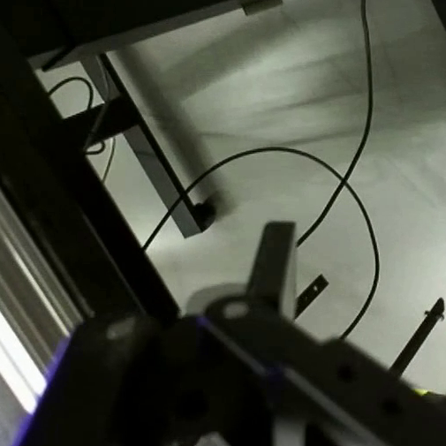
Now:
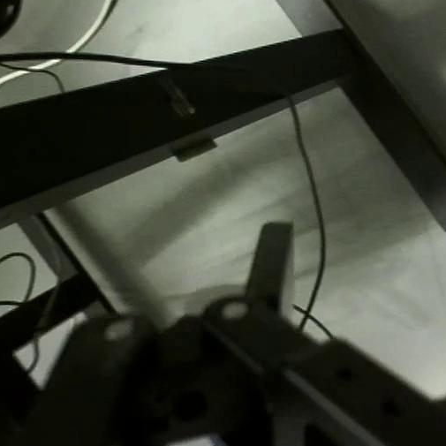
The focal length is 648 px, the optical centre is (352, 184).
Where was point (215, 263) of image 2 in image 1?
[255, 109]
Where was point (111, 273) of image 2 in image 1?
[152, 100]
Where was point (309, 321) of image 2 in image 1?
[336, 181]
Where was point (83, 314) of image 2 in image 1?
[123, 136]
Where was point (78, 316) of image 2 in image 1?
[118, 137]
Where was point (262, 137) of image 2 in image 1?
out of view
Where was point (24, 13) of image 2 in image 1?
out of view
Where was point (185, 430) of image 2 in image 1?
on the gripper
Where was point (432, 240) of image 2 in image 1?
out of view
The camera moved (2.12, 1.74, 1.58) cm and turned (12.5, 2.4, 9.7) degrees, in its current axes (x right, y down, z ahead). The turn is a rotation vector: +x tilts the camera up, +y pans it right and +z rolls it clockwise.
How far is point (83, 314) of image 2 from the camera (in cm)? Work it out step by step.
In image 1: (123, 136)
Lens distortion: small
Corrected for the turn = (123, 136) rotated by (-12.5, -2.4, -9.7) degrees = (96, 321)
Parallax in x = 96 − 83 = 13 px
Pixels from centre = 96 − 352 = -256 px
Depth = (focal length × move right − pixels from centre × move ahead) / parallax = (648 × 2.12 − (-256) × 1.58) / 13 = (1373.76 − (-404.48)) / 13 = 1778.24 / 13 = 136.8 cm
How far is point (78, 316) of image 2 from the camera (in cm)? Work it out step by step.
In image 1: (118, 137)
Lens distortion: small
Corrected for the turn = (118, 137) rotated by (-12.5, -2.4, -9.7) degrees = (91, 323)
Parallax in x = 91 − 78 = 13 px
Pixels from centre = 91 − 352 = -261 px
Depth = (focal length × move right − pixels from centre × move ahead) / parallax = (648 × 2.12 − (-261) × 1.58) / 13 = (1373.76 − (-412.38)) / 13 = 1786.14 / 13 = 137.4 cm
